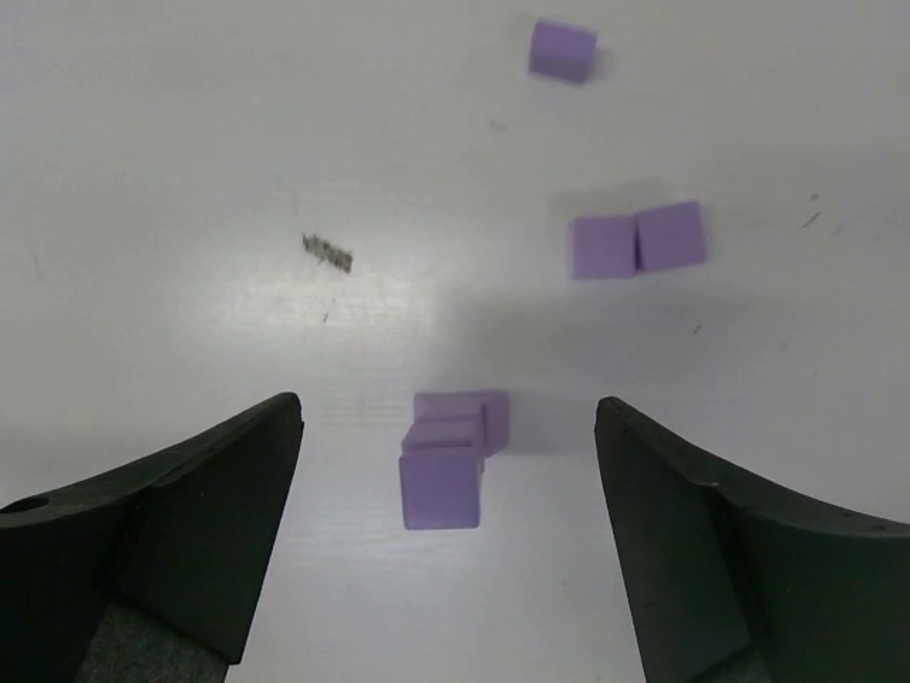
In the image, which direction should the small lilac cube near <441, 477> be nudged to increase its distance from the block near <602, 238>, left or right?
Left.
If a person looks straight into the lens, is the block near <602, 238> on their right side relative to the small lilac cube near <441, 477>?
No.
